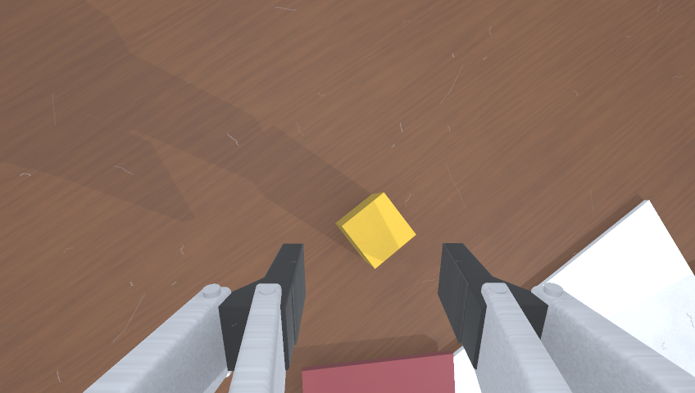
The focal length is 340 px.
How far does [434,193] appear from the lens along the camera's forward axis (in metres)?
0.162

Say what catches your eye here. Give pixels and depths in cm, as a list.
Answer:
- block (375,228): 13.5 cm

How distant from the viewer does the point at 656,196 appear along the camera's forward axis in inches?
7.12

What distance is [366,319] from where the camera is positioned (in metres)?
0.155

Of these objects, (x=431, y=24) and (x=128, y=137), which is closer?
(x=128, y=137)

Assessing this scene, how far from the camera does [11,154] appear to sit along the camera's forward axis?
13.5 centimetres

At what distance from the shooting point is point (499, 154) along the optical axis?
0.550 feet

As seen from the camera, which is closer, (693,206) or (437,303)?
(437,303)

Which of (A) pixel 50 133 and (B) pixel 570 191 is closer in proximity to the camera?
(A) pixel 50 133

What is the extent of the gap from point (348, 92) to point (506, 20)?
9.0 centimetres

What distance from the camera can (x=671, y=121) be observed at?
7.23 inches

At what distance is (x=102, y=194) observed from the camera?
14.0 centimetres

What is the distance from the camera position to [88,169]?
0.140 meters

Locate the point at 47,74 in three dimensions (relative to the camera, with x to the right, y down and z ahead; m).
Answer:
(-0.122, -0.050, 0.138)

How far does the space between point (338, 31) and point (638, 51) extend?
162mm

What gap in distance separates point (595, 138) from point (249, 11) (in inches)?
7.15

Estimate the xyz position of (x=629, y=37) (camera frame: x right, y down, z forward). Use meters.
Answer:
(0.150, -0.085, 0.181)

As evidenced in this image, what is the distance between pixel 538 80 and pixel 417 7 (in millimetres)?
71
